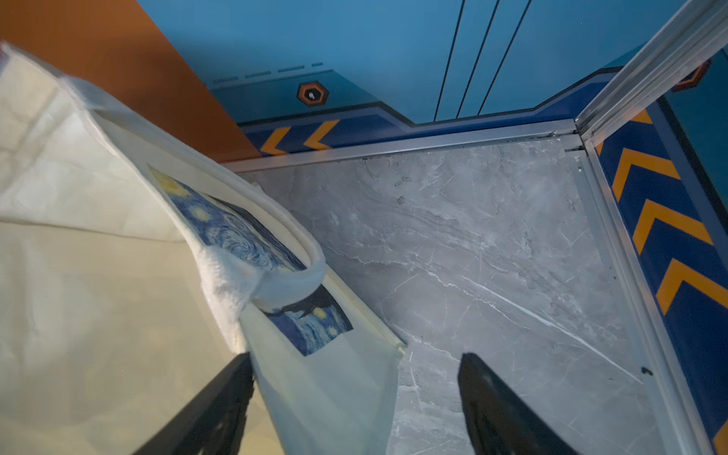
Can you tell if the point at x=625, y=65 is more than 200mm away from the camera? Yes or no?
yes

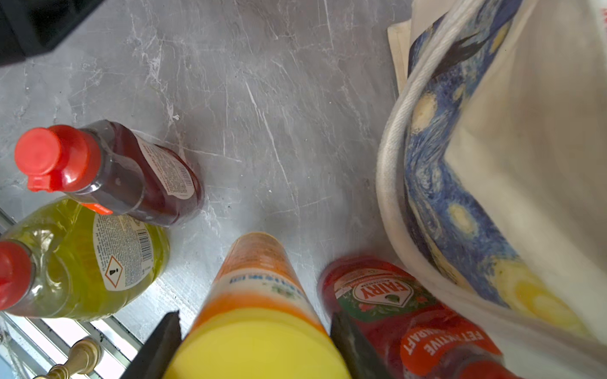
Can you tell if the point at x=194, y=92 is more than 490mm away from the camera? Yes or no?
no

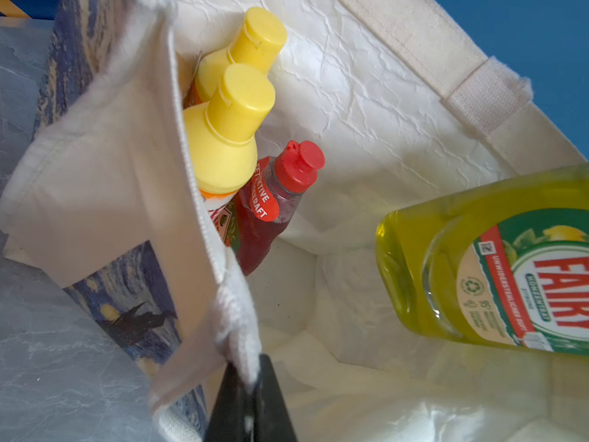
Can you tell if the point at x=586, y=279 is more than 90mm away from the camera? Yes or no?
yes

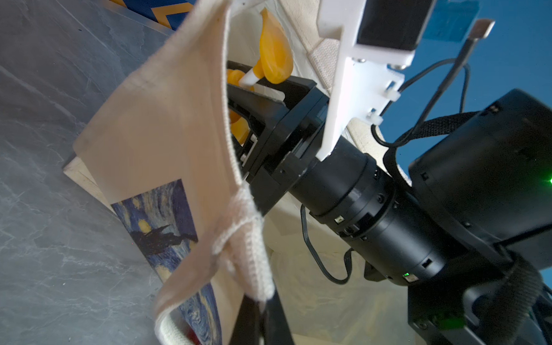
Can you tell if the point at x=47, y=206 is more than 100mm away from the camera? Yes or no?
yes

